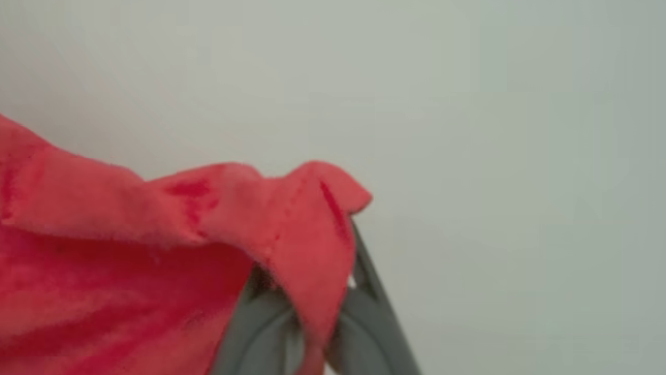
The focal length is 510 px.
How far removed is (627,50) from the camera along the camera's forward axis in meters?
0.30

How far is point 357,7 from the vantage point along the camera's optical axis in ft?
1.01

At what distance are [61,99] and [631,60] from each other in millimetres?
364

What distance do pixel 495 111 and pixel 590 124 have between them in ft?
0.18

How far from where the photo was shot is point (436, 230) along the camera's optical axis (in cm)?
33.4

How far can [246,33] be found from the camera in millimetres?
317

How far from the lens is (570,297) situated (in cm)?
33.6

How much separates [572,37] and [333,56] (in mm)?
139

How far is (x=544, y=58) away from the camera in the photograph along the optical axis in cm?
30.4

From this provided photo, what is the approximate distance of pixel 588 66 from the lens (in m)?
0.30

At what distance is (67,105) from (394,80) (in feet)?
0.74

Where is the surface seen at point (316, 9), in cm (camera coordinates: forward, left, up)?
(30.9, 1.1, 10.8)

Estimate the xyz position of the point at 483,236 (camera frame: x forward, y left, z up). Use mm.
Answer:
(332, -96, -31)

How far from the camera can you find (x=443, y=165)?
324 mm

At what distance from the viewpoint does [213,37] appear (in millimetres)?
321

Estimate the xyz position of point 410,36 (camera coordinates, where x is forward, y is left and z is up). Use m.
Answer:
(0.309, -0.046, 0.091)

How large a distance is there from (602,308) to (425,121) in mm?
167

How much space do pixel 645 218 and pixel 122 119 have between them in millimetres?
342
